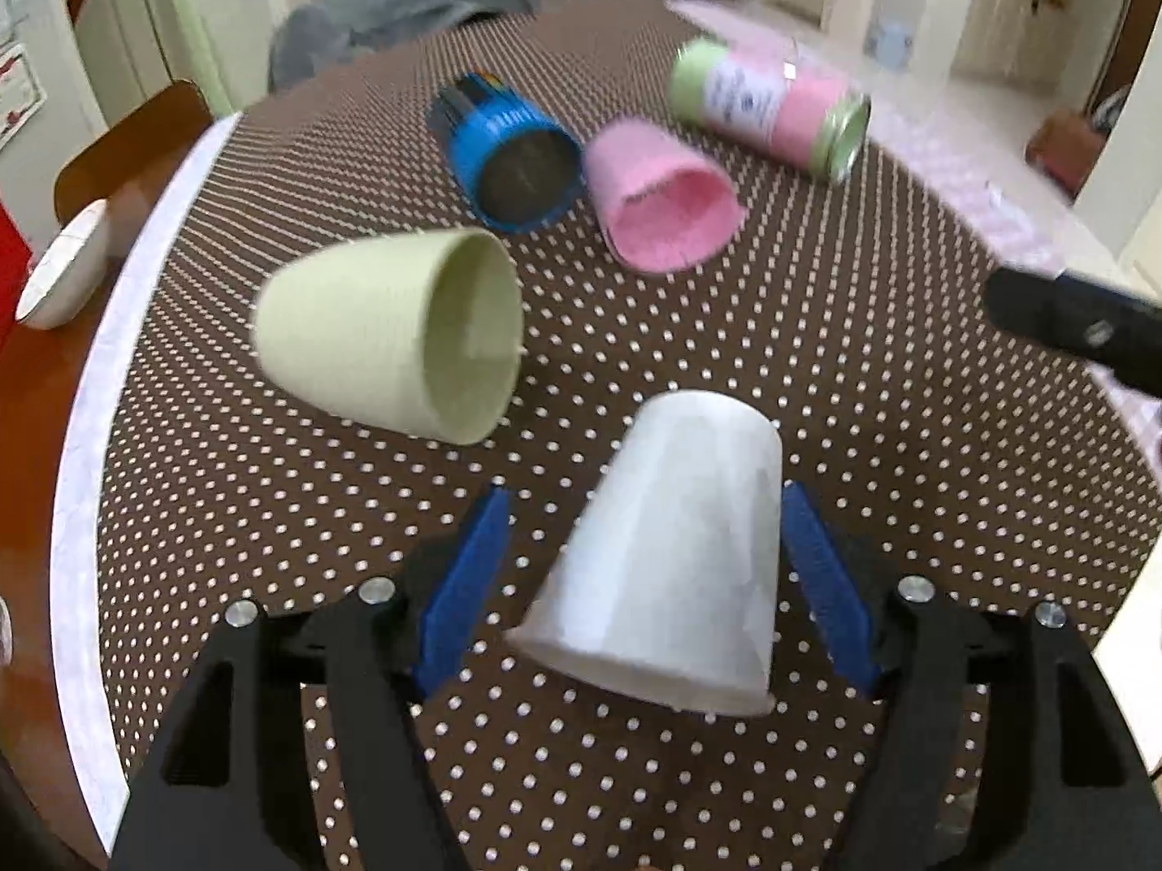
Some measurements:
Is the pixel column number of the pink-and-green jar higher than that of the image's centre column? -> yes
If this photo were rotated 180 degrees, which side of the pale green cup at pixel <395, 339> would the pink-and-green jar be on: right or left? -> left
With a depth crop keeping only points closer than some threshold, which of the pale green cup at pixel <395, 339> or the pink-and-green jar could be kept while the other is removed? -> the pale green cup
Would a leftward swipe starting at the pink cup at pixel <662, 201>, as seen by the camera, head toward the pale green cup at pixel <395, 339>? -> yes
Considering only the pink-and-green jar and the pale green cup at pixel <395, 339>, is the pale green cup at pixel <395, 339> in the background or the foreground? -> the foreground
